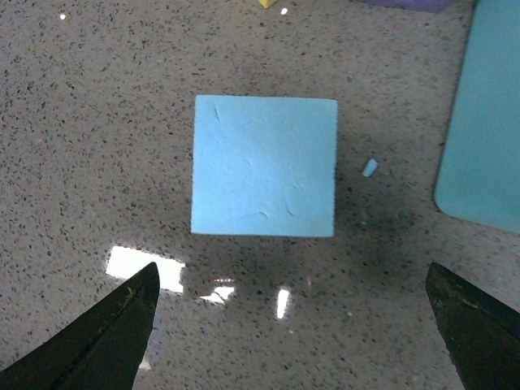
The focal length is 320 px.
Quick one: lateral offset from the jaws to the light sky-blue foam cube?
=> left 0.6cm
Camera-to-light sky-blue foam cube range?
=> about 13.3cm
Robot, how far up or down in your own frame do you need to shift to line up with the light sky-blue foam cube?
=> up 2.0cm
